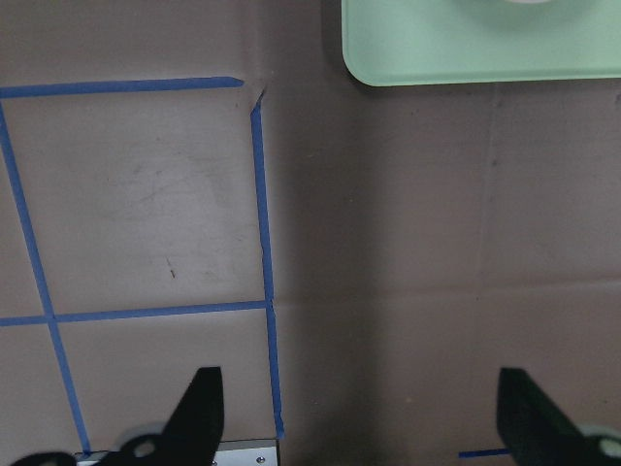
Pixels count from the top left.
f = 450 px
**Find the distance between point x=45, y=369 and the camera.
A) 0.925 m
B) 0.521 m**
B

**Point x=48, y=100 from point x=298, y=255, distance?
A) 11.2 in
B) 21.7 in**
A

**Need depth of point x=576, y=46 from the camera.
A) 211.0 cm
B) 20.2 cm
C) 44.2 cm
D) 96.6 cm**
C

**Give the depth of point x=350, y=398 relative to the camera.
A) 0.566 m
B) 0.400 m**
A

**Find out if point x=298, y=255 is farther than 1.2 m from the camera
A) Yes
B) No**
B

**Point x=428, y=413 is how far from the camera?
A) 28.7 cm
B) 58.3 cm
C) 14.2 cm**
B

